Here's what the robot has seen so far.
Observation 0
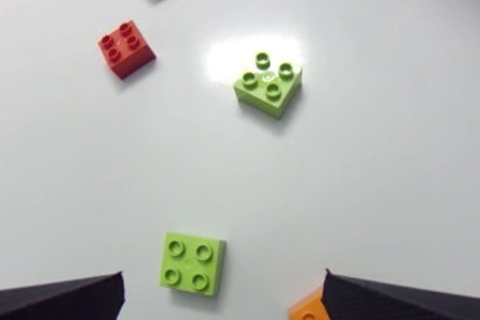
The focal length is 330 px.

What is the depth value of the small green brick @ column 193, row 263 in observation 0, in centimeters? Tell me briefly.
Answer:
17.9 cm from the camera.
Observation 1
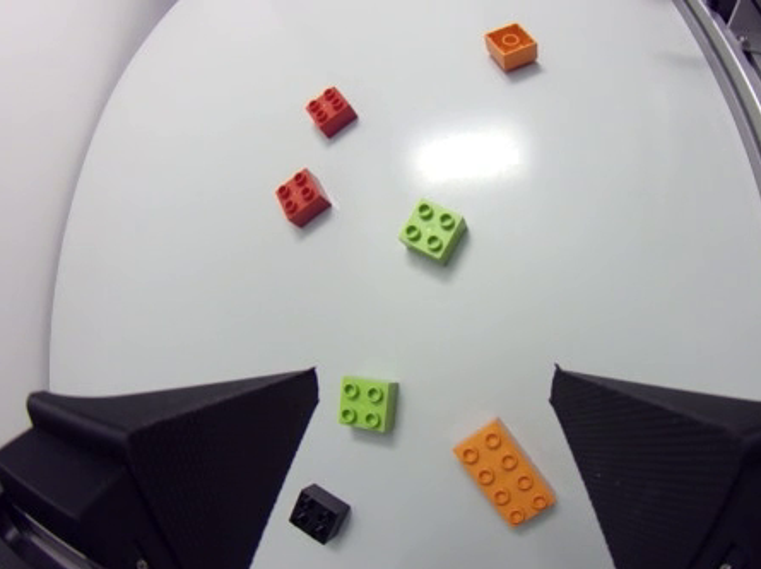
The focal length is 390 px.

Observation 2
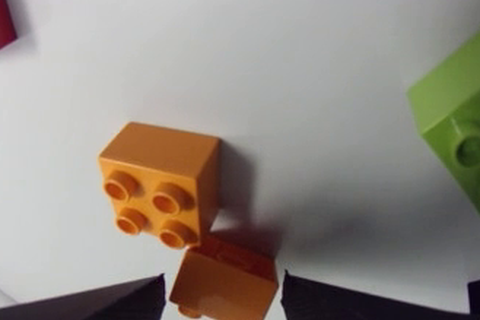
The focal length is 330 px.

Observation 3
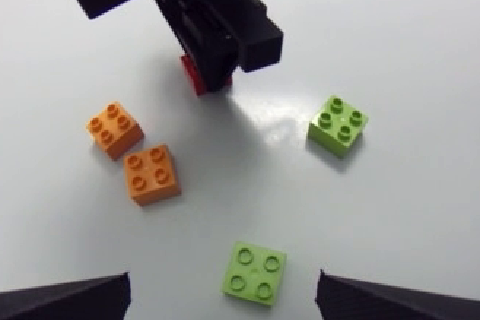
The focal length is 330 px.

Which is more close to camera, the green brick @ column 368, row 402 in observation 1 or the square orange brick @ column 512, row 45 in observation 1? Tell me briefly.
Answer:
The green brick sits closer.
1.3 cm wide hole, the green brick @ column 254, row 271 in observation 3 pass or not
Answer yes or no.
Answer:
no
